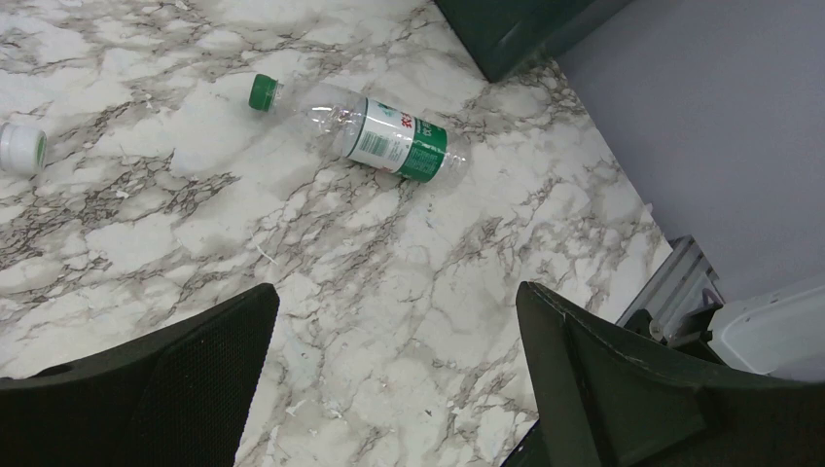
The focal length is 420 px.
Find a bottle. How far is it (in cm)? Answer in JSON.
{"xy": [359, 130], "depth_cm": 40.1}
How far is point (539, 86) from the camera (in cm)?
65.3
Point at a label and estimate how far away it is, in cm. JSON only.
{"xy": [402, 143], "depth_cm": 41.5}
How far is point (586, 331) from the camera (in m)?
0.098
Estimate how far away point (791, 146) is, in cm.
57.4
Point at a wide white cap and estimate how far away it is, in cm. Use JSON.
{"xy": [21, 138], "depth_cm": 28.6}
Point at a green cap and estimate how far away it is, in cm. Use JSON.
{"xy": [265, 85], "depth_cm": 37.7}
